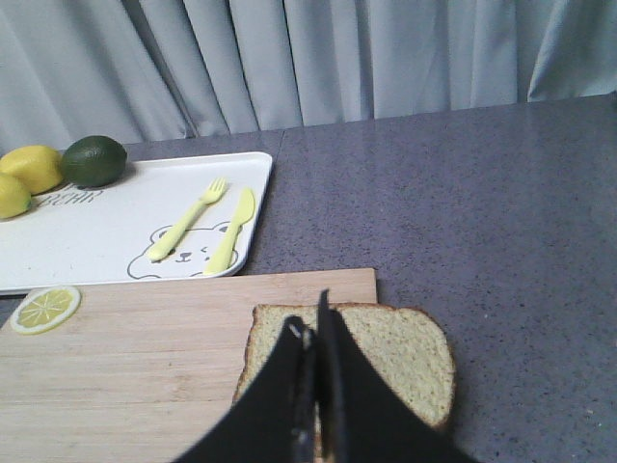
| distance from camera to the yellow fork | 52 centimeters |
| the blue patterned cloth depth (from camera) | No blue patterned cloth in view |
